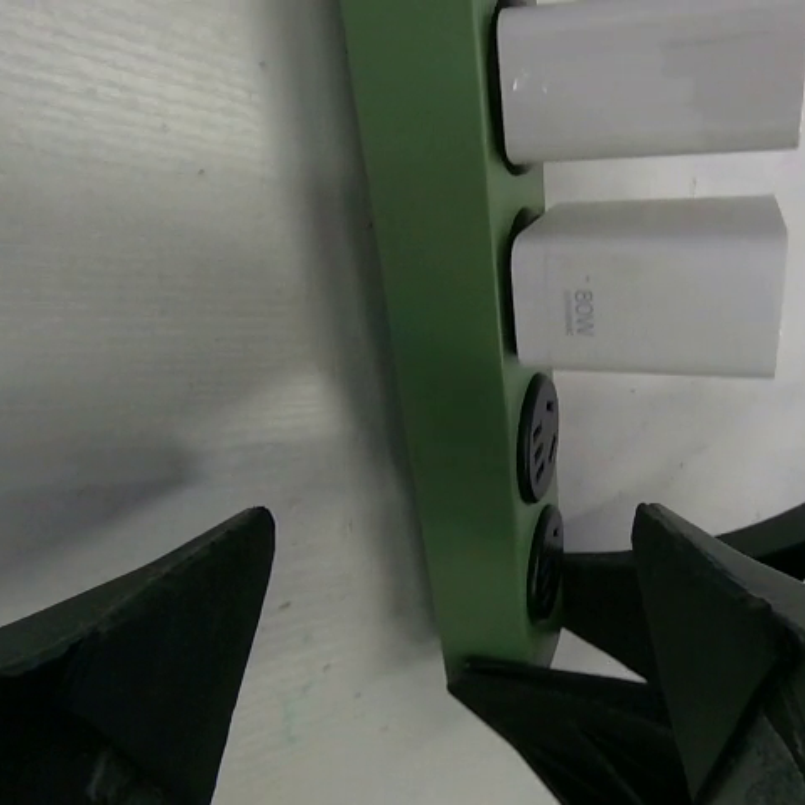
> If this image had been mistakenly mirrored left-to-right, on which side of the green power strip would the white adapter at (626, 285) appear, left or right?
left
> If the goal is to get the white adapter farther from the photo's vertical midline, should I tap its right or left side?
left
